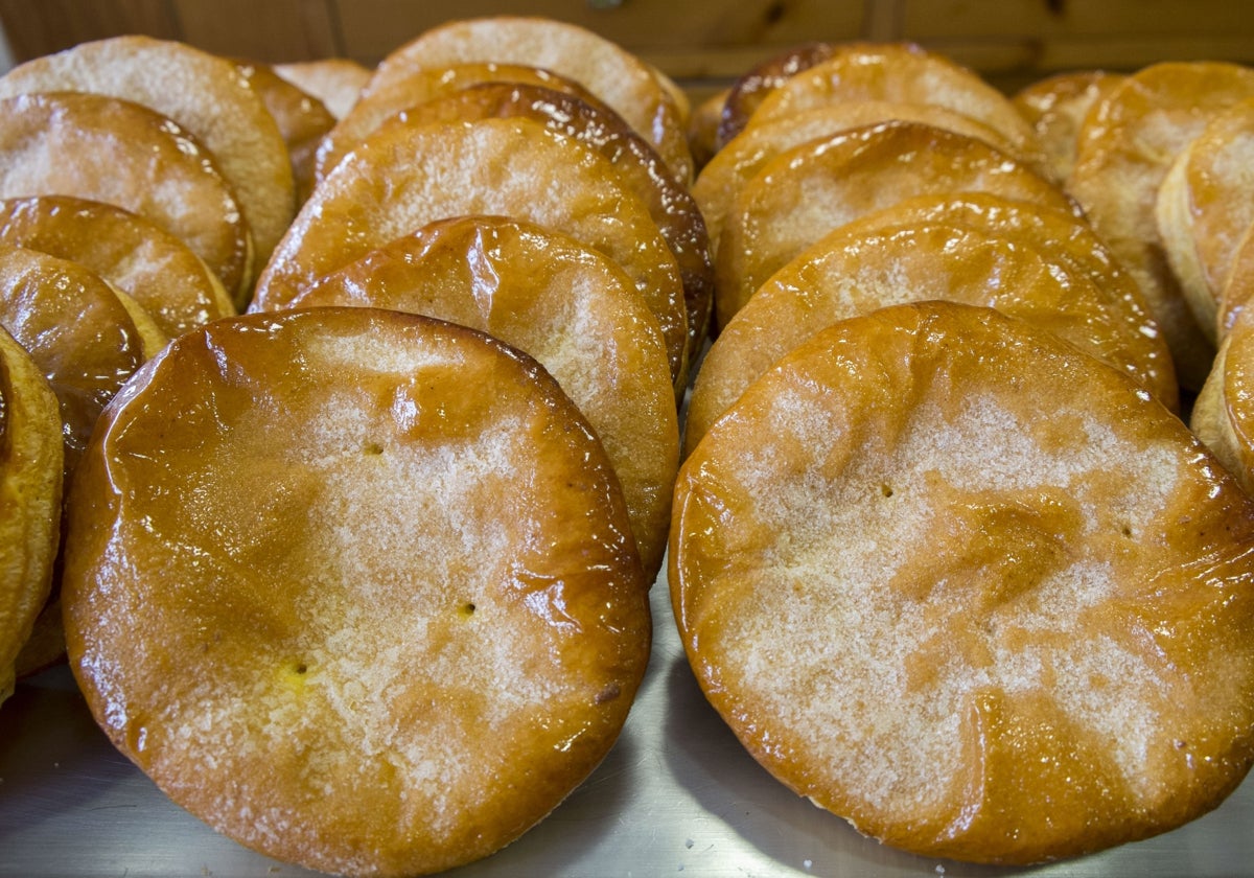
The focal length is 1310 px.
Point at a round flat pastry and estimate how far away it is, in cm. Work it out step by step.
Position in the image: (920, 276)
Edge pixels: (720, 332), (1137, 309)
Span in pixels = sqrt((1137 - 720)^2 + (332 - 309)^2) = 418 px
Actual span ≈ 10.8 cm
Depth = focal length * actual span / span in pixels = 1310 * 10.8 / 418 = 33.8 cm
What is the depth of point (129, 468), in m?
0.289
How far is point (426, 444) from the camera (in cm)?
29.8
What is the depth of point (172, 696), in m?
0.280
